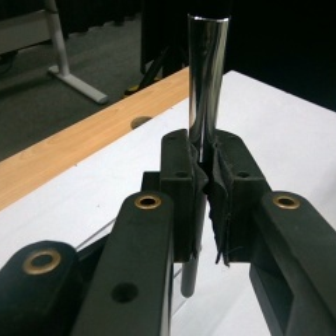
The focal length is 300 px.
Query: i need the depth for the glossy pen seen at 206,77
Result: Depth: 90 mm.
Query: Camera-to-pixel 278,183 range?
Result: Somewhere near 410 mm.
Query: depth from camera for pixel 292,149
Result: Close to 464 mm.
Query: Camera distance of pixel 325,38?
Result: 838 mm.
